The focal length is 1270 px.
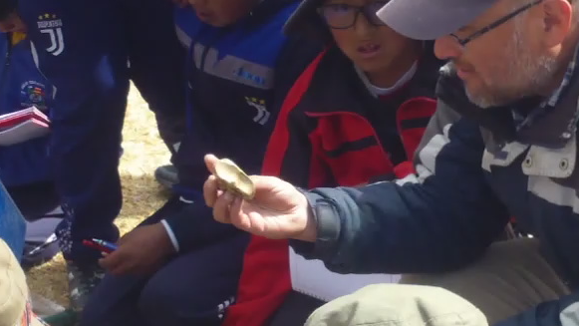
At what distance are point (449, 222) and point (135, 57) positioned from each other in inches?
53.9

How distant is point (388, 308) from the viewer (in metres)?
1.59

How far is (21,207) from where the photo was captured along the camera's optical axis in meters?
4.03

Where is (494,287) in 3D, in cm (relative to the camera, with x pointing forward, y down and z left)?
(267, 26, -42)

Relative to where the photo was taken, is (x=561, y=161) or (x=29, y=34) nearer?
(x=561, y=161)

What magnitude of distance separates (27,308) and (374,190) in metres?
1.11

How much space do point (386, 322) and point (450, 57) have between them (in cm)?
91

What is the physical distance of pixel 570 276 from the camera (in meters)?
2.55

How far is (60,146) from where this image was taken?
11.8ft

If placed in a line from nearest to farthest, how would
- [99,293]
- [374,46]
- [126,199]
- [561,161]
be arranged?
[561,161], [374,46], [99,293], [126,199]

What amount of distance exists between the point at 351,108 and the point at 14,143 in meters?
1.37

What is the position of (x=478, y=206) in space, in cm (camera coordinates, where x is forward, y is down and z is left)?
(268, 9, -39)

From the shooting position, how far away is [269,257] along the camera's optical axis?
309cm

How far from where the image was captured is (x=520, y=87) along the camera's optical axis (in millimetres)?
2347

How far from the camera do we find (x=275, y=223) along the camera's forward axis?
245 centimetres

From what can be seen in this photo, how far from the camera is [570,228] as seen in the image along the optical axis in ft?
8.04

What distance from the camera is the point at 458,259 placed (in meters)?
2.69

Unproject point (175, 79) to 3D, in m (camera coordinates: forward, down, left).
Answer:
(3.74, -0.25, 0.34)

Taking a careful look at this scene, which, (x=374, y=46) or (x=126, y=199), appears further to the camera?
(x=126, y=199)

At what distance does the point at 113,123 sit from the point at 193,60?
1.24 feet

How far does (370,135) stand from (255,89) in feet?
1.35

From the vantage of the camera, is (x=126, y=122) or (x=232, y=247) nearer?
(x=232, y=247)

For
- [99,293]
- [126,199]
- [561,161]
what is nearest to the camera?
[561,161]
